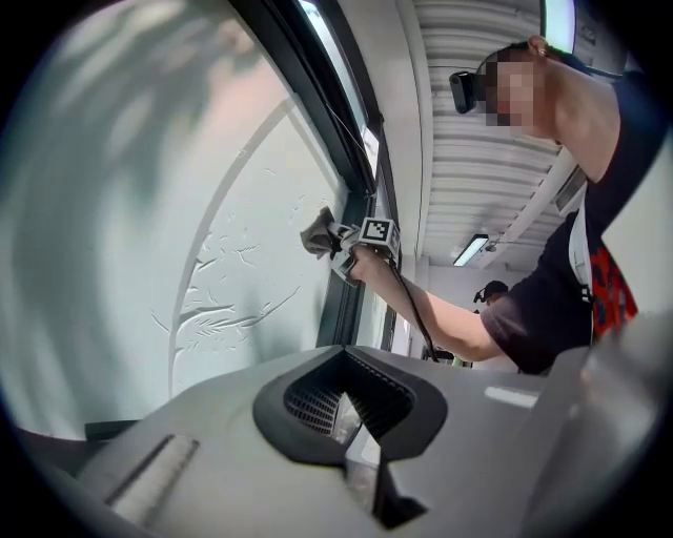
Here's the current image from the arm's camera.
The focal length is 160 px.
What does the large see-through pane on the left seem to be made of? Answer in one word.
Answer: Glass
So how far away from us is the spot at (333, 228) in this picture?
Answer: 0.415 m.
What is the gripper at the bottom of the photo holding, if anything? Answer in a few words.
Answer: Nothing that can be seen
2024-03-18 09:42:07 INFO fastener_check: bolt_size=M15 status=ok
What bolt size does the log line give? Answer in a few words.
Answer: M15
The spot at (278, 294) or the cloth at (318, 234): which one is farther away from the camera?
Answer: Probably the cloth at (318, 234).
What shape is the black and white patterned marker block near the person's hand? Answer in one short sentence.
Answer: It is shaped like a cube.
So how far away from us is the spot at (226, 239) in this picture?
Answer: 0.218 m from the camera.
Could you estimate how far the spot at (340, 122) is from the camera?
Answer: Close to 0.340 m.
